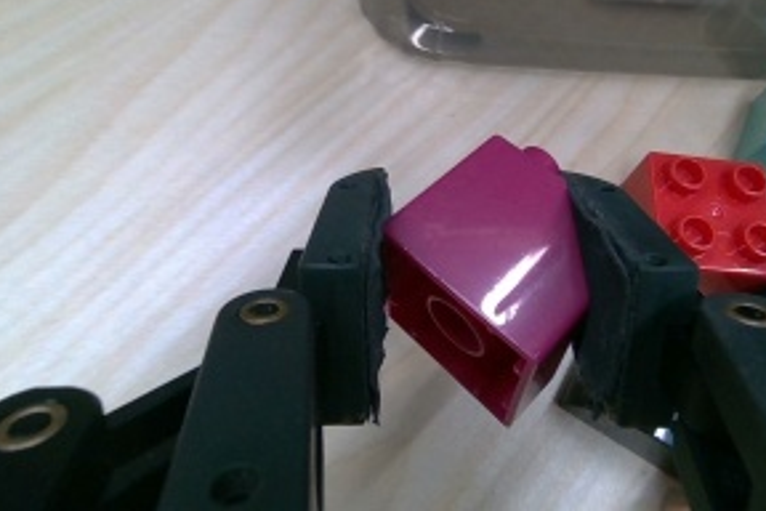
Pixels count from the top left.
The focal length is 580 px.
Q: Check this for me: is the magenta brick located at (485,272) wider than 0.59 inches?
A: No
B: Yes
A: B: Yes
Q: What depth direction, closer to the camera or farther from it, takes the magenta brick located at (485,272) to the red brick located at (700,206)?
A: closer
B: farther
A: B: farther
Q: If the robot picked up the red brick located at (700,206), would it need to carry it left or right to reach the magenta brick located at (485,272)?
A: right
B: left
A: B: left
